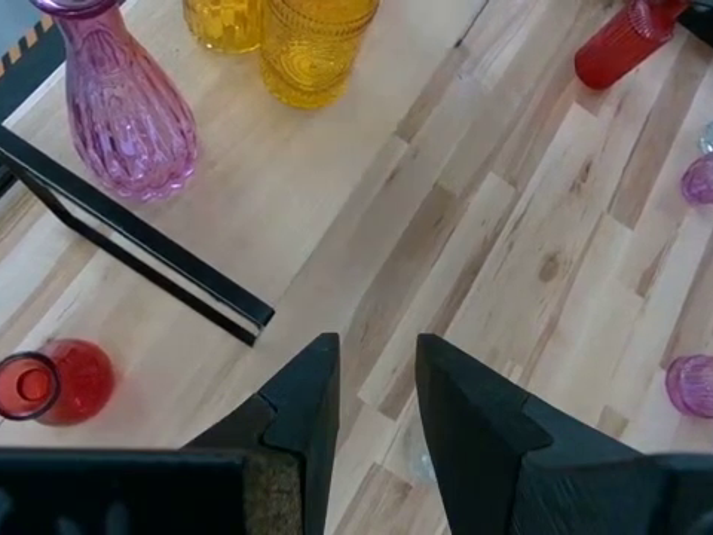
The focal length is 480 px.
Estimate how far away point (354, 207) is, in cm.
48.3
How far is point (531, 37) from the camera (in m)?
0.572
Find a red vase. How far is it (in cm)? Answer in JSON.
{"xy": [51, 384], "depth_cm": 31.3}
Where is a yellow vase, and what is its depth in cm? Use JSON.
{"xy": [312, 28], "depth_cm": 26.3}
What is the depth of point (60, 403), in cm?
32.9
